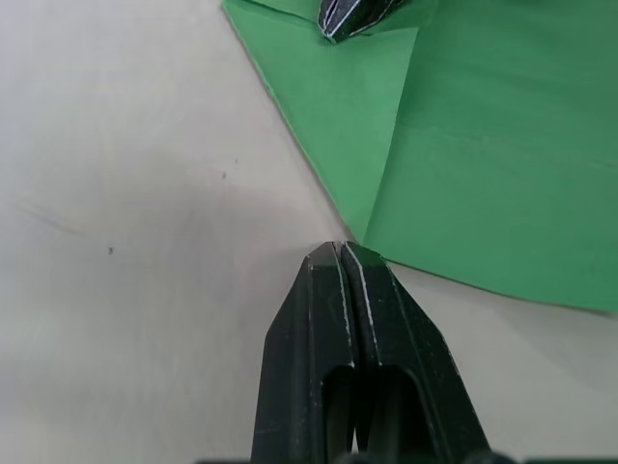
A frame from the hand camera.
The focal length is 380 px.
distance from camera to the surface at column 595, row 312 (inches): 3.9
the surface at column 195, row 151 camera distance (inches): 4.4
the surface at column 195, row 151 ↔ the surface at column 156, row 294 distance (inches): 1.7
